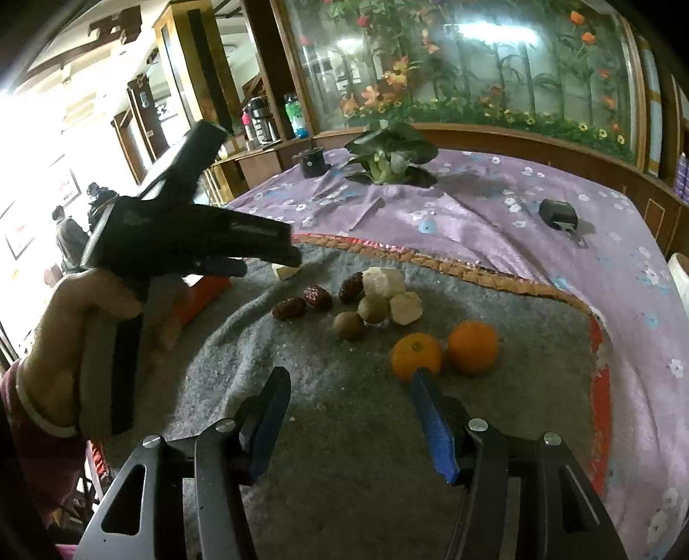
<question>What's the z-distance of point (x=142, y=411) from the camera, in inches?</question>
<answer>7.2in</answer>
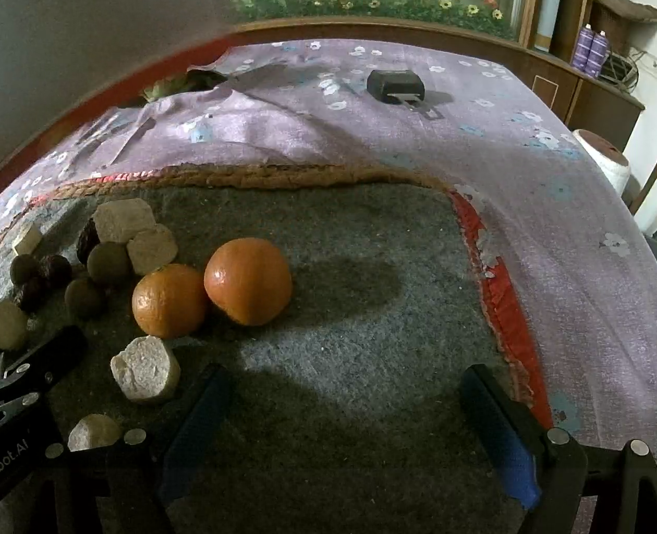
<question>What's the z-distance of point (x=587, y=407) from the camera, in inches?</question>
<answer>3.8in</answer>
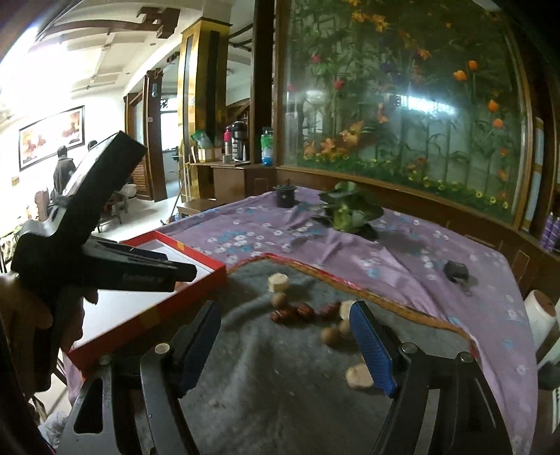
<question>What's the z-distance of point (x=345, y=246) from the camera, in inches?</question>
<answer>17.2in</answer>
